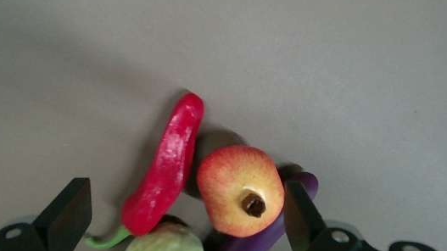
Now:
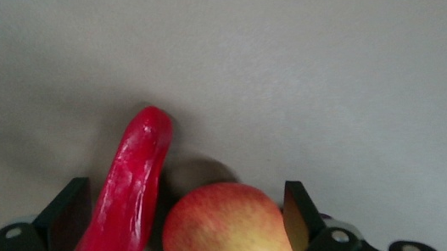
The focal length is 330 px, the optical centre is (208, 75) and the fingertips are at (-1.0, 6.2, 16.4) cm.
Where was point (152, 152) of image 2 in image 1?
[191, 122]
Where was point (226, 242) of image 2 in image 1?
[237, 176]
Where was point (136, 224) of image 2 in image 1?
[180, 167]
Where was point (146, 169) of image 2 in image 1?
[187, 133]
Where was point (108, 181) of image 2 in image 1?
[163, 139]
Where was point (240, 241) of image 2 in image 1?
[246, 176]
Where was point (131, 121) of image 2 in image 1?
[177, 102]
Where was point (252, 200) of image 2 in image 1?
[255, 154]
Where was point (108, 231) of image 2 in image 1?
[163, 171]
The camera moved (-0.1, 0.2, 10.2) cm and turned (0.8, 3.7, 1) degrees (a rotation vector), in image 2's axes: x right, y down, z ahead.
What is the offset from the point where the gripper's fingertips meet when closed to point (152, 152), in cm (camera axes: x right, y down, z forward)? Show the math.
Match in image 1: (191, 122)
Lens distortion: small
Corrected for the turn = (191, 122) rotated by (-0.8, -3.7, -1) degrees = (170, 127)
Disparity in y = 127 − 152 = -25 px
Pixels from centre = 127 − 75 = 52 px
Depth = (focal length × move down − pixels from centre × move ahead) ÷ disparity = (330 × 0.2 − 52 × 10.2) ÷ (-25) = (66 − 530.4) ÷ (-25) = -464.4 ÷ (-25) = 18.6 cm
Right of the camera = (x − centre x) × depth ÷ focal length = (152 − 208) × 18.6 ÷ 330 = -3.2 cm
Down from the camera = (y − centre y) × depth ÷ focal length = (152 − 75) × 18.6 ÷ 330 = 4.3 cm
Offset = (right, down, depth) − fingertips = (-3.2, 4.3, 18.6) − (-1.0, 6.2, 16.4) = (-2.2, -1.9, 2.2) cm
Between the fingers? no
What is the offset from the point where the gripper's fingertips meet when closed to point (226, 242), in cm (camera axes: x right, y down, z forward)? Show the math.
Match in image 1: (237, 176)
Lens distortion: small
Corrected for the turn = (237, 176) rotated by (-0.8, -3.7, -1) degrees = (217, 180)
Disparity in y = 180 − 242 = -62 px
Pixels from centre = 180 − 75 = 105 px
Depth = (focal length × move down − pixels from centre × move ahead) ÷ disparity = (330 × 0.2 − 105 × 10.2) ÷ (-62) = (66 − 1071) ÷ (-62) = -1005 ÷ (-62) = 16.2 cm
Right of the camera = (x − centre x) × depth ÷ focal length = (226 − 208) × 16.2 ÷ 330 = 0.9 cm
Down from the camera = (y − centre y) × depth ÷ focal length = (242 − 75) × 16.2 ÷ 330 = 8.2 cm
Offset = (right, down, depth) − fingertips = (0.9, 8.2, 16.2) − (-1.0, 6.2, 16.4) = (1.9, 2.0, -0.2) cm
Between the fingers? no
